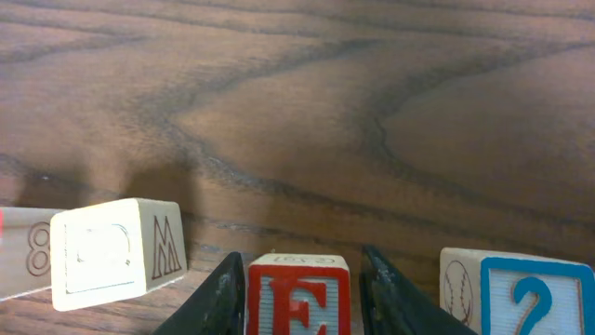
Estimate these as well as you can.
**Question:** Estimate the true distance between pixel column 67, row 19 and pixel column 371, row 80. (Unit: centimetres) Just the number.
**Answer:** 15.0

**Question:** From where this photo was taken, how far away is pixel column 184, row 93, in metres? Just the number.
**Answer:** 0.135

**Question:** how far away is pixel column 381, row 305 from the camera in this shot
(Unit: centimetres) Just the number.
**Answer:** 7.6

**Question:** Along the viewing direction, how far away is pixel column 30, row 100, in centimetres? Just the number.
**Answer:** 14.0

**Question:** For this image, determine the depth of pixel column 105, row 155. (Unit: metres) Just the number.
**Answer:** 0.132

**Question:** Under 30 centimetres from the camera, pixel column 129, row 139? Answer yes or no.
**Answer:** Yes.

